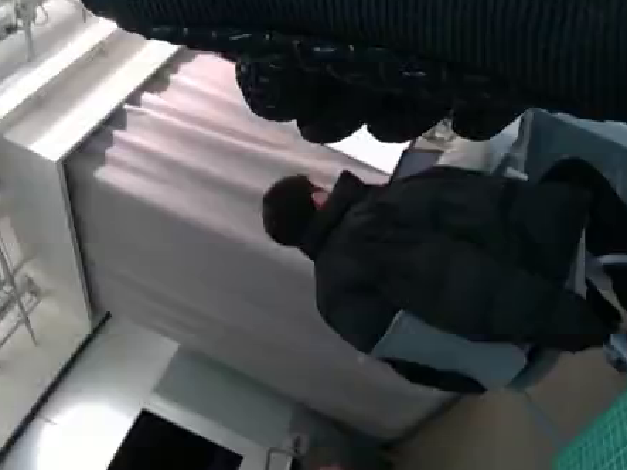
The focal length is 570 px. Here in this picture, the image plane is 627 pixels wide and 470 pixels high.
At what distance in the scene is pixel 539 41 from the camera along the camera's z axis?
6.7 centimetres

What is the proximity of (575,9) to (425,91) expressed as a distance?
0.023 m

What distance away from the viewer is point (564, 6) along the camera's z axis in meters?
0.064

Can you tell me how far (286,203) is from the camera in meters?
1.429

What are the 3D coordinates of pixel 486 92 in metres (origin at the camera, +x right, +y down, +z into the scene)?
(0.024, -0.020, 0.076)

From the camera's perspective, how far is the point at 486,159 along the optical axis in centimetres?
132.0

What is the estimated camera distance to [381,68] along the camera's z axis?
7.8cm

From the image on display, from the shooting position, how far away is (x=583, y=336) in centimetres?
103.2

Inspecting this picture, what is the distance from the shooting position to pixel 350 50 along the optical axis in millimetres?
76

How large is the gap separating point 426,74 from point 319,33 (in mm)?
16

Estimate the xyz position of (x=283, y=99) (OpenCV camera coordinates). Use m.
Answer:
(-0.006, -0.026, 0.110)

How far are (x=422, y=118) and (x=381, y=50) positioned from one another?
49 millimetres

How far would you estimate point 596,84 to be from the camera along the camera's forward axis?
0.067 m

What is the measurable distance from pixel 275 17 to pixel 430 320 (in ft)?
3.523

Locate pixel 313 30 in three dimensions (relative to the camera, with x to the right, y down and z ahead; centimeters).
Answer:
(0.0, -2.8, 7.6)

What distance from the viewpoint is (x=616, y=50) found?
0.064 m
